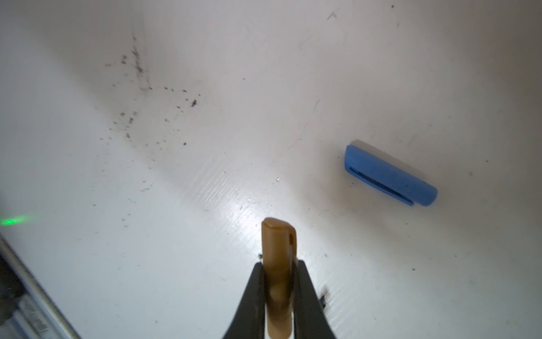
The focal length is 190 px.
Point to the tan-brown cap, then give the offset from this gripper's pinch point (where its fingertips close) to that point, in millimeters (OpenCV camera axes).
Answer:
(279, 243), offset (2, -19, -15)

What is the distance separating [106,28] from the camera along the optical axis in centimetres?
16.9

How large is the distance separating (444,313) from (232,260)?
6.13 inches

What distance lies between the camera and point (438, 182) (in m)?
0.12

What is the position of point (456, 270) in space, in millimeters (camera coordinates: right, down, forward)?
(117, 65, 124)

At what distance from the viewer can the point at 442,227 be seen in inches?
4.88

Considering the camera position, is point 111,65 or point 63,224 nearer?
point 111,65

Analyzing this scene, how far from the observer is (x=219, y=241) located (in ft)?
0.53

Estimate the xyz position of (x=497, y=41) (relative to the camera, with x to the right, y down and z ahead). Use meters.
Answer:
(0.127, -0.067, 0.110)

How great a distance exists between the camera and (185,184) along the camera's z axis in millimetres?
164

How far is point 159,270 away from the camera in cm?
17.9

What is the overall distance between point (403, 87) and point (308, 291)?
12.5 cm

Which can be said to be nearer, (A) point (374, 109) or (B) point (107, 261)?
(A) point (374, 109)

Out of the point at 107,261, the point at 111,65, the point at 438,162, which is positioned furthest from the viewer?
the point at 107,261

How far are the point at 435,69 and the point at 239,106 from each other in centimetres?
13.1

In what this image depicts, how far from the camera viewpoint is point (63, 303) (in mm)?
214

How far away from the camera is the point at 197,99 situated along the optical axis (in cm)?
15.5

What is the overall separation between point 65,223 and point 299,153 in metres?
0.26
